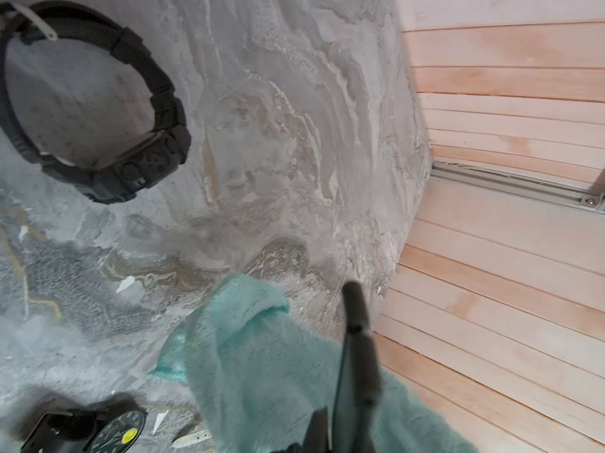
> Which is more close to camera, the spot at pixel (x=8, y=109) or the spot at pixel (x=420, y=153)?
the spot at pixel (x=8, y=109)
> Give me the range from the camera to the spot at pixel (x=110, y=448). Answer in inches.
9.0 inches
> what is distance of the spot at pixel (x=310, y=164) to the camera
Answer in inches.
13.3 inches
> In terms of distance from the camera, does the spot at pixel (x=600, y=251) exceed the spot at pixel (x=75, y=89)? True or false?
true
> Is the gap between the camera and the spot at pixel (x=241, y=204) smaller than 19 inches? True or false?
true
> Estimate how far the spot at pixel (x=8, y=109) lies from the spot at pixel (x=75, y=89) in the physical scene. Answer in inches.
1.8 inches
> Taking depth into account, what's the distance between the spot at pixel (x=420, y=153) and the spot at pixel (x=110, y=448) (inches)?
24.0 inches
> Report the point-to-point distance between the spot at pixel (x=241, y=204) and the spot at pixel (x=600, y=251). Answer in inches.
29.6 inches
